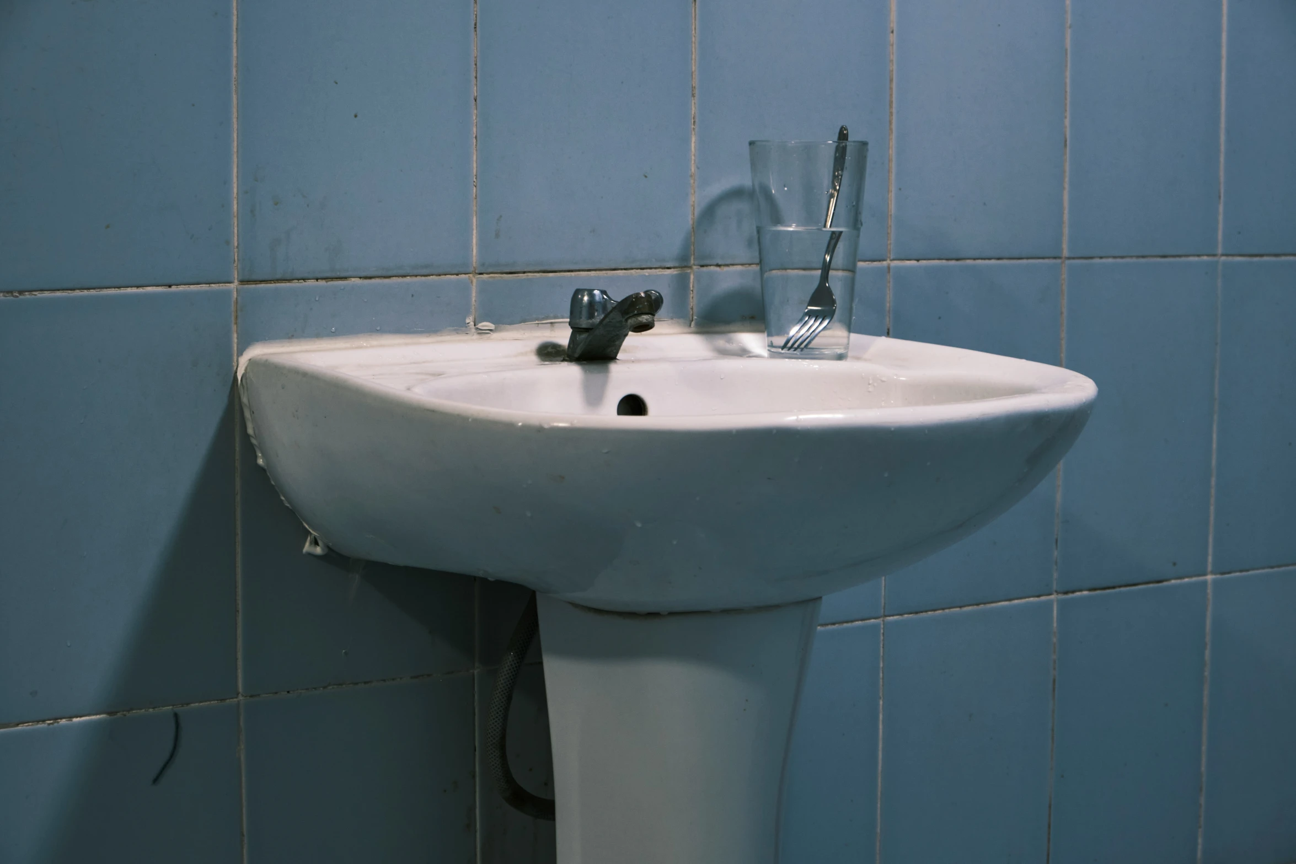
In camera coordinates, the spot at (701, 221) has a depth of 4 ft.
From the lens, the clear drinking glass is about 4 ft away.
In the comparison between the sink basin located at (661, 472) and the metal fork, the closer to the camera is the sink basin.
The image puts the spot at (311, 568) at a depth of 4 ft.
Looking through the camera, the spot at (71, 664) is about 4 ft away.
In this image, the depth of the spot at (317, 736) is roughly 4 ft.
